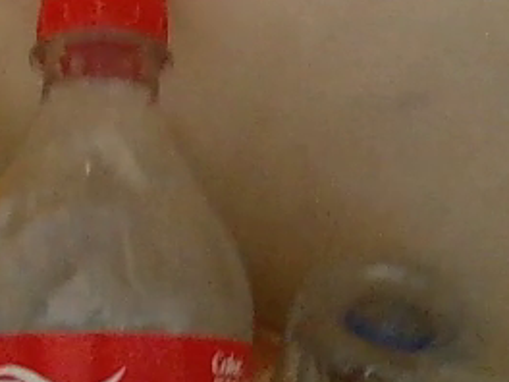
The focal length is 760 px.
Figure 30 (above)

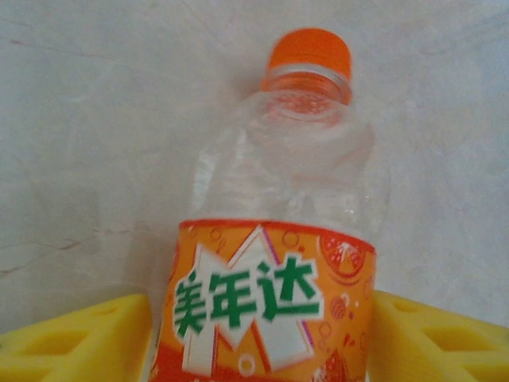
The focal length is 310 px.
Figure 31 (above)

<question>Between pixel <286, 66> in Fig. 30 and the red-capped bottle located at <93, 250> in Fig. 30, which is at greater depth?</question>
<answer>pixel <286, 66> in Fig. 30</answer>
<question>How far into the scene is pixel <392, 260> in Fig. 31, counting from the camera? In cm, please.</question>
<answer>~16.5 centimetres</answer>
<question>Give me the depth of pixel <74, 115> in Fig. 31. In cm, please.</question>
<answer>~8.8 centimetres</answer>
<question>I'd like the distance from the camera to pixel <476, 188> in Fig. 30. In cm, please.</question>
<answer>~17.8 centimetres</answer>
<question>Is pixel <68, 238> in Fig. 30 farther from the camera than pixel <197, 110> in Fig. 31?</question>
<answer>yes</answer>
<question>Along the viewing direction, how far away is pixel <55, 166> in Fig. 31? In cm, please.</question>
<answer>~8.5 centimetres</answer>
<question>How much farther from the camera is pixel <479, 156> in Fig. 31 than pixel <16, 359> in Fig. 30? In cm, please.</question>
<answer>10.3 centimetres</answer>
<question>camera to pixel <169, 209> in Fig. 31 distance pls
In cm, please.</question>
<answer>~10.1 centimetres</answer>
